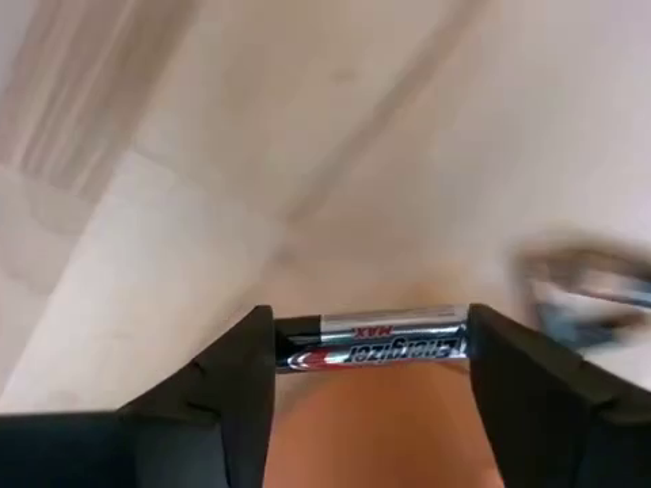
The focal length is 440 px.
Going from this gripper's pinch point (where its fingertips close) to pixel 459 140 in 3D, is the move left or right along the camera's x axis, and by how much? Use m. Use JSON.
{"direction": "right", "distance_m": 0.022}

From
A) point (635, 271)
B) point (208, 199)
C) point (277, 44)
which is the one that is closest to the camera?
point (277, 44)

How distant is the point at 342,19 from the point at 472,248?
7.7 centimetres

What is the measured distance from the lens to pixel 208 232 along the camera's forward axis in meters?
0.12

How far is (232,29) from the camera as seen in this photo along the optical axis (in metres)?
0.09

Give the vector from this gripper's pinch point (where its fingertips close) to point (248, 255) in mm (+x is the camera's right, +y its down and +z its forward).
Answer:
(-34, -16, 19)

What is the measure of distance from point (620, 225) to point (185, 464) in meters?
0.14

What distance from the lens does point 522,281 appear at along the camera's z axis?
14.6cm

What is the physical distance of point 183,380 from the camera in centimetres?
6.7

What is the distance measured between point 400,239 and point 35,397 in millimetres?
146

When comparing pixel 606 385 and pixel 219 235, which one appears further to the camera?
pixel 219 235

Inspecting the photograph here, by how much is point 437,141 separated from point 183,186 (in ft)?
0.21

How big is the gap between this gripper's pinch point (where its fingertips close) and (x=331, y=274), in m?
0.03

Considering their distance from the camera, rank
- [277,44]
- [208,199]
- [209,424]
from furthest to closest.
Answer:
[208,199] > [277,44] > [209,424]

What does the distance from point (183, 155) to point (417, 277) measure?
0.08m

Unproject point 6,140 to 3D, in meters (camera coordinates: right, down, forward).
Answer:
(-0.072, -0.023, 0.099)

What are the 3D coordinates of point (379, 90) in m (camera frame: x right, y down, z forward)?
(0.012, -0.035, 0.099)

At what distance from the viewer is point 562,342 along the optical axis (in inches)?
6.33

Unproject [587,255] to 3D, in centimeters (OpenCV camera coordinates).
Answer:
(8.5, 0.4, 14.1)

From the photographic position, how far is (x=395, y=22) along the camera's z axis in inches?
3.57

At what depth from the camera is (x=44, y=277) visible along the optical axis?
0.13 m

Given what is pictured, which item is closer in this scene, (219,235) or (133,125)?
(133,125)

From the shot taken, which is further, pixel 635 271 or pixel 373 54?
pixel 635 271

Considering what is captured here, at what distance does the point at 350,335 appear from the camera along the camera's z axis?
3.87 inches

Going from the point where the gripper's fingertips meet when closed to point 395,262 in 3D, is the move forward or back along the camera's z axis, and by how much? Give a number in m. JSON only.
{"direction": "forward", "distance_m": 0.026}

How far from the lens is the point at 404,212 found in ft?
0.40

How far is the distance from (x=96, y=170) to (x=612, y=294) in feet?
0.53
